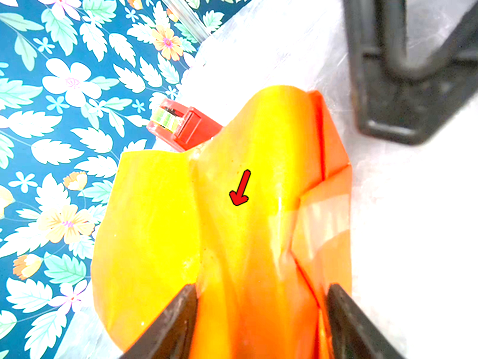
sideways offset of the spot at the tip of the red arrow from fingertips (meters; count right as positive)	-0.01
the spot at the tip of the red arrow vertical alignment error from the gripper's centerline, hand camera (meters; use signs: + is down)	-0.04
